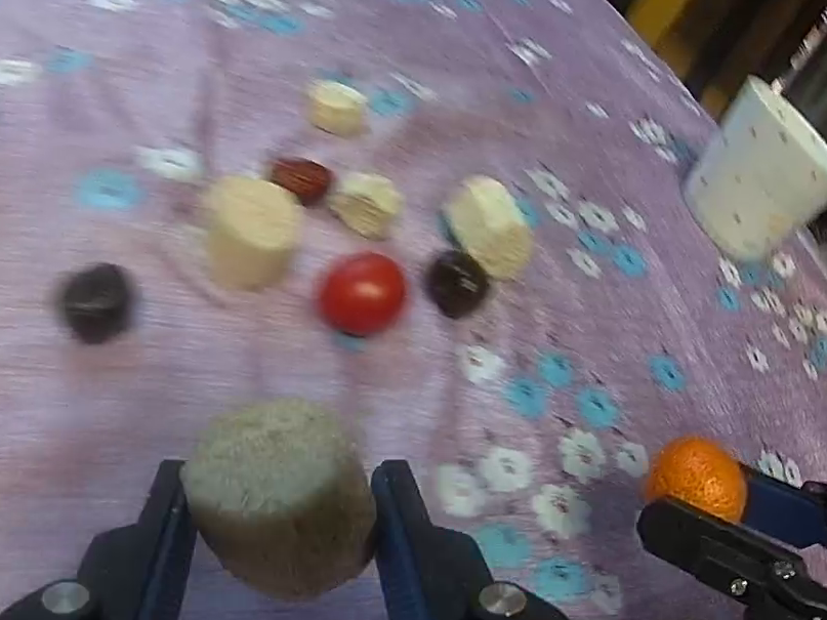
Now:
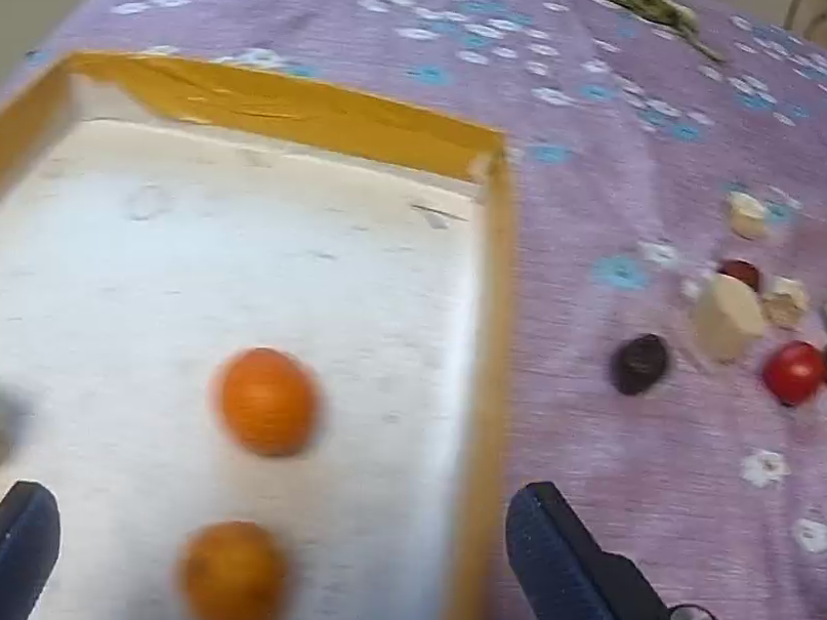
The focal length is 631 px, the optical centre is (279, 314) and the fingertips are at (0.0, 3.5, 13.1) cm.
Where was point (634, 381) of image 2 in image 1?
[91, 326]
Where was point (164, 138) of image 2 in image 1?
out of view
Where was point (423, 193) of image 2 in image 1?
out of view
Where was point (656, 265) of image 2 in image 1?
[154, 175]
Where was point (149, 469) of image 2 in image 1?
out of view
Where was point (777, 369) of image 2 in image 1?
[335, 291]
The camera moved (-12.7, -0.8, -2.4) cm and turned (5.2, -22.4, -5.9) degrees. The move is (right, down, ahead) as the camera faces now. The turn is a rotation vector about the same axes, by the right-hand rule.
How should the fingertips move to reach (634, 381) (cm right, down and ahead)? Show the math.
Match in image 1: (91, 326)
Lens distortion: too large to triangulate
Estimated depth ≈ 21.9 cm
Right of the camera ≈ 13.9 cm
Down from the camera ≈ 2.6 cm
Offset = (right, down, depth) − fingertips = (13.9, 2.6, 21.9) − (0.0, 3.5, 13.1) = (13.9, -0.9, 8.8) cm
Between the fingers? no
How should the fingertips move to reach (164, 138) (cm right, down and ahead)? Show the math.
Match in image 1: out of view, so can't triangulate
Estimated depth ≈ 31.6 cm
Right of the camera ≈ -6.0 cm
Down from the camera ≈ -9.1 cm
Offset = (right, down, depth) − fingertips = (-6.0, -9.1, 31.6) − (0.0, 3.5, 13.1) = (-6.0, -12.6, 18.5) cm
Between the fingers? no
